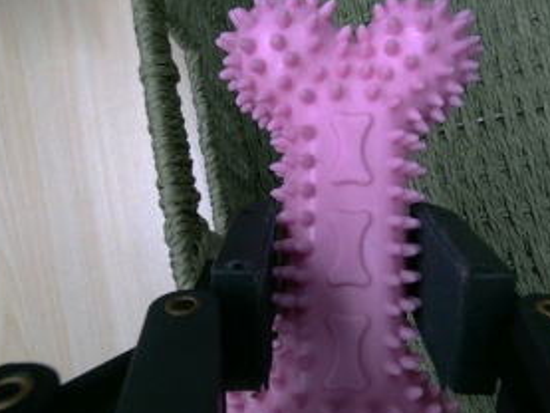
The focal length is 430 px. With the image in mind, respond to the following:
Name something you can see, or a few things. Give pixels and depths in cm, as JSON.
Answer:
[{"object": "pink spiky rubber bone", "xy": [346, 193], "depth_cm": 7.5}]

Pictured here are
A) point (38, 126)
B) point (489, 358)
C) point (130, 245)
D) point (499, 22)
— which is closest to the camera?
point (489, 358)

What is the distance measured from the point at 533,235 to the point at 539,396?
0.185 m

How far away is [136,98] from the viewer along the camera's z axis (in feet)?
0.890

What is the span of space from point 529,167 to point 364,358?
0.188 metres

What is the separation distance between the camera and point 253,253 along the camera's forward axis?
73mm

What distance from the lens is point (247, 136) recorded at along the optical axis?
24.5cm

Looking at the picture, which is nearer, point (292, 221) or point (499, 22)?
point (292, 221)

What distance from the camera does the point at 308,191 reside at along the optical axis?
75 millimetres

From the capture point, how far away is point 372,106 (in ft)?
0.245

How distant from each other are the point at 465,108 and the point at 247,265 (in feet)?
0.643

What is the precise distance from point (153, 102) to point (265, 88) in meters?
0.064

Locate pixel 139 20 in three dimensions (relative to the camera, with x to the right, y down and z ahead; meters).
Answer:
(-0.042, -0.058, 0.137)

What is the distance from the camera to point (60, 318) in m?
0.265

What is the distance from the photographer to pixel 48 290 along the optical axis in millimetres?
269

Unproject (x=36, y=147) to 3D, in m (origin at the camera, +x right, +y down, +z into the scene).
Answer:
(-0.151, -0.037, 0.282)

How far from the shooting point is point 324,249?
75 millimetres

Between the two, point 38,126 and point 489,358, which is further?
point 38,126
